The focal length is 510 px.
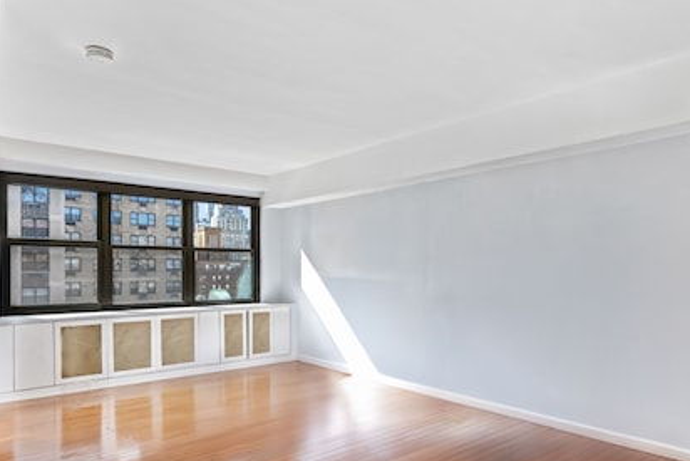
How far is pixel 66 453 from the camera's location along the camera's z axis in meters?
3.84

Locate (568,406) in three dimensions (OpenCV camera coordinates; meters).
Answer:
(1.90, 1.49, 4.01)

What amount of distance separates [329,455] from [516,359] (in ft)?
6.36

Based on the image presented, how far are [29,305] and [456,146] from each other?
495 cm

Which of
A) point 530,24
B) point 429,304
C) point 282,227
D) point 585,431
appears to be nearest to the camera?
point 530,24

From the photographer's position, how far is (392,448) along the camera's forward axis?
12.3ft

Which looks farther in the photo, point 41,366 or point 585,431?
point 41,366

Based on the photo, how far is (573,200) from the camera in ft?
13.5

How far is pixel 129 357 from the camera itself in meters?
6.02

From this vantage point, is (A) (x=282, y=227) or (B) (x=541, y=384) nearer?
(B) (x=541, y=384)

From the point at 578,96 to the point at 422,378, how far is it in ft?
10.7

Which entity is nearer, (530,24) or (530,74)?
(530,24)

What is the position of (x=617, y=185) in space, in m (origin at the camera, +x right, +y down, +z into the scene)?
(2.14, -0.35, 3.81)

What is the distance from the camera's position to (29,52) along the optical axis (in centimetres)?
331

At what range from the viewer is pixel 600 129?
343cm

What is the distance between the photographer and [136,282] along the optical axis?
6736 mm

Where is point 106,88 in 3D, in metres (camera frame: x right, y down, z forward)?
(-1.66, -0.99, 3.90)

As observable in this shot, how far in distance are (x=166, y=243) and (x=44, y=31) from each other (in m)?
4.24

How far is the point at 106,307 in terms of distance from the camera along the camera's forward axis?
645cm

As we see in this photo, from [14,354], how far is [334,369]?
11.3ft

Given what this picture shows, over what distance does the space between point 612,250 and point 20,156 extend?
569 centimetres

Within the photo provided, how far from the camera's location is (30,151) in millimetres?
5626

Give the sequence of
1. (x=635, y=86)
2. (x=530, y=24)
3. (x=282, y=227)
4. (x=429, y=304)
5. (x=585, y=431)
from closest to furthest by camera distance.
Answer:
(x=530, y=24) → (x=635, y=86) → (x=585, y=431) → (x=429, y=304) → (x=282, y=227)
